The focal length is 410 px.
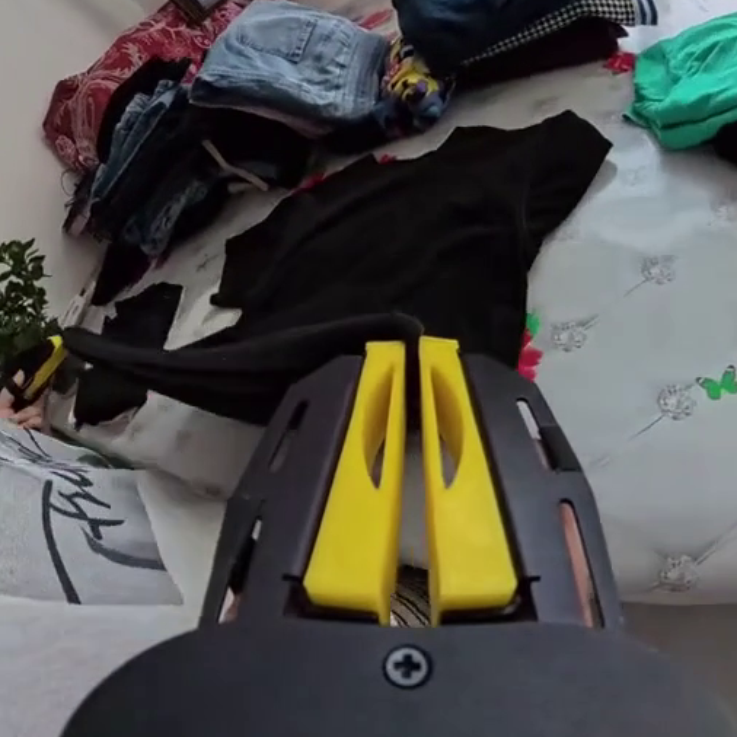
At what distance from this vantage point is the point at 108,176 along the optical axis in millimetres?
862

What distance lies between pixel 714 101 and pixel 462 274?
36.9cm

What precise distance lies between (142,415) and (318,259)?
1.648 feet

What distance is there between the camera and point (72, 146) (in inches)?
51.72

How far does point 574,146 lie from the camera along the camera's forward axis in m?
0.43

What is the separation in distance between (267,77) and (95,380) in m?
0.73

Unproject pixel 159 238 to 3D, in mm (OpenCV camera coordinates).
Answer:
(-598, -363, 1047)

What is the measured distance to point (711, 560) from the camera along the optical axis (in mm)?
231

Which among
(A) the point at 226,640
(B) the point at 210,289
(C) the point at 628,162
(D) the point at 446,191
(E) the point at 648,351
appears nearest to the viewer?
(A) the point at 226,640

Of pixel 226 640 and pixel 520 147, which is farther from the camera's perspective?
pixel 520 147

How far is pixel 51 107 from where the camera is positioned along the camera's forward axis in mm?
1237

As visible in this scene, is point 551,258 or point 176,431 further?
point 176,431

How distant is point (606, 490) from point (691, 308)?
191 mm

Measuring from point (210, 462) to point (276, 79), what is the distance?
2.207 feet

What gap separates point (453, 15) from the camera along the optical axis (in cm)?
50.9

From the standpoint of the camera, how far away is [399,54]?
64.1 cm

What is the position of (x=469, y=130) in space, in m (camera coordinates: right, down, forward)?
(0.161, -0.382, 0.580)

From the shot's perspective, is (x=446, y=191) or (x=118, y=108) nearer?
(x=446, y=191)

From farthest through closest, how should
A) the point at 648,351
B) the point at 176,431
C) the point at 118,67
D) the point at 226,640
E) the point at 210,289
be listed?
the point at 118,67, the point at 210,289, the point at 176,431, the point at 648,351, the point at 226,640

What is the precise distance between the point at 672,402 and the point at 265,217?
0.84m

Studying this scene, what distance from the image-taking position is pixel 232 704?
42mm

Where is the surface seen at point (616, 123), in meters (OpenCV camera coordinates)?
(0.345, -0.340, 0.445)

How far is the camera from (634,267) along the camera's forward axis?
14.18 inches
